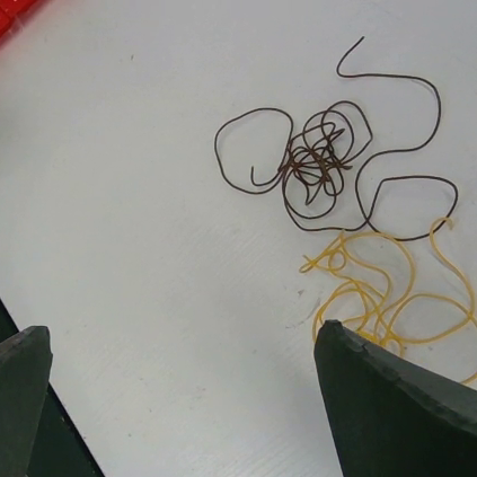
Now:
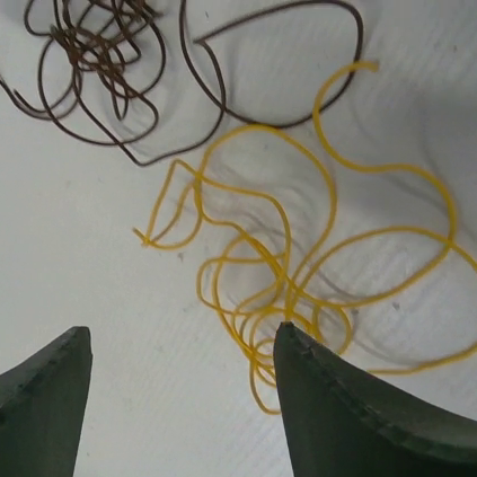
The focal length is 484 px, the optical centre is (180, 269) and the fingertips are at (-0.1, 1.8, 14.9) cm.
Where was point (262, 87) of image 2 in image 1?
[391, 217]
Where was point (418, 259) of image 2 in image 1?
[451, 322]
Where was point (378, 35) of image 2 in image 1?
[458, 212]
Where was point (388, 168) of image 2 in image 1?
[446, 275]
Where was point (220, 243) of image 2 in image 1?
[334, 288]
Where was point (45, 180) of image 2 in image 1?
[223, 222]
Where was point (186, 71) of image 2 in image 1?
[352, 196]
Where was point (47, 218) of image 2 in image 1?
[210, 244]
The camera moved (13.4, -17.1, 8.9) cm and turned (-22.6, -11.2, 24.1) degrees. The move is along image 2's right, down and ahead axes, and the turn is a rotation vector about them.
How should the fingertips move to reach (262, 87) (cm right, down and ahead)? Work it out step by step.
In image 1: (391, 217)
Lens distortion: small
With the camera's turn undone = (391, 217) rotated by (22.6, 11.2, -24.1) degrees = (467, -152)
Parallax in y = -152 - 87 = -239 px
Pixels from centre = -152 - 269 = -421 px
Depth = (focal length × move down - pixels from centre × move ahead) / parallax = (484 × (-17.1) - (-421) × 8.9) / (-239) = (-8276.4 - (-3746.9)) / (-239) = -4529.5 / (-239) = 19.0 cm
Right of the camera = (x - centre x) × depth / focal length = (262 - 180) × 19.0 / 484 = 3.2 cm
Down from the camera = (y - centre y) × depth / focal length = (87 - 269) × 19.0 / 484 = -7.1 cm
Offset = (right, down, depth) - fingertips = (3.2, -7.1, 19.0) - (-0.1, 1.8, 14.9) = (3.3, -8.9, 4.1) cm
Between the fingers? no
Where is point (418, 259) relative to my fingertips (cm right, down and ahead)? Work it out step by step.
In image 1: (451, 322)
Lens distortion: small
With the camera's turn undone = (451, 322) rotated by (22.6, 11.2, -24.1) degrees = (577, -47)
Parallax in y = -47 - 259 = -306 px
Pixels from centre = -47 - 269 = -316 px
Depth = (focal length × move down - pixels from centre × move ahead) / parallax = (484 × (-17.1) - (-316) × 8.9) / (-306) = (-8276.4 - (-2812.4)) / (-306) = -5464 / (-306) = 17.9 cm
Right of the camera ≈ 9.0 cm
Down from the camera ≈ -0.3 cm
Offset = (right, down, depth) - fingertips = (9.0, -0.3, 17.9) - (-0.1, 1.8, 14.9) = (9.1, -2.1, 3.0) cm
Between the fingers? no
